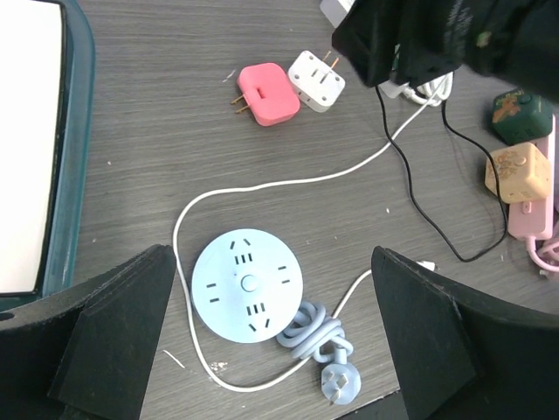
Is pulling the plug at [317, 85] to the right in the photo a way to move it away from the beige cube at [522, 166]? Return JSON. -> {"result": "no"}
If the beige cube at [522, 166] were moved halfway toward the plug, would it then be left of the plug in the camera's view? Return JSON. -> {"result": "no"}
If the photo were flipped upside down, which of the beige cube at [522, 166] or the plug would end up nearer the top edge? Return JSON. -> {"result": "the beige cube"}
